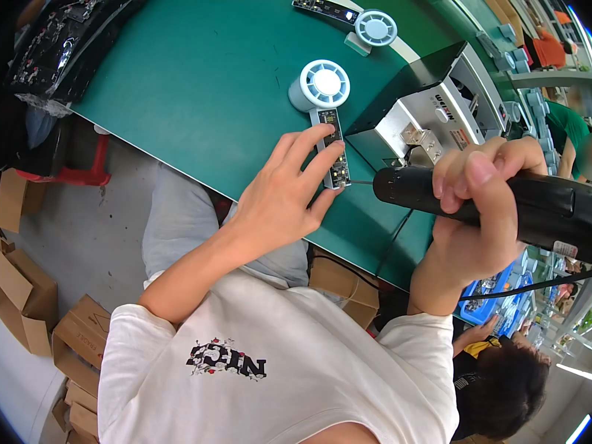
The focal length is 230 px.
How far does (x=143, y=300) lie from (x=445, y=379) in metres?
0.439

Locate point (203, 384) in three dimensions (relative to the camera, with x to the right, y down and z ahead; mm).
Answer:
(-93, 163, 171)

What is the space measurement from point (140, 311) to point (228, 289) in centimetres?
16.1

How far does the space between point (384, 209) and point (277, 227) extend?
185mm

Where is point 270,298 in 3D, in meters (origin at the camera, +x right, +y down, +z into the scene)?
(-0.040, 0.120, 0.342)

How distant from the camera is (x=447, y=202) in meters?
0.113

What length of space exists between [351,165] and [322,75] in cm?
13.0

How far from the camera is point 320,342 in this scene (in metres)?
0.267

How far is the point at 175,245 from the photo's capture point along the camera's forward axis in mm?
427

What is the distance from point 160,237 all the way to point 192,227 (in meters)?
0.078

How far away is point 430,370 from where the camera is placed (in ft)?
0.695

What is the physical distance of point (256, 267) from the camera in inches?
17.53

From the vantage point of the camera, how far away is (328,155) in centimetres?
22.5

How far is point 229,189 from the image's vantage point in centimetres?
26.3

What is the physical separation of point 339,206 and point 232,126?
177mm

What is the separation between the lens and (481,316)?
0.495 metres

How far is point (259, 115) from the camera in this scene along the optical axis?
0.839ft

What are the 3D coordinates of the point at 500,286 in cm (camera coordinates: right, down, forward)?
(67.1, 21.1, 49.4)
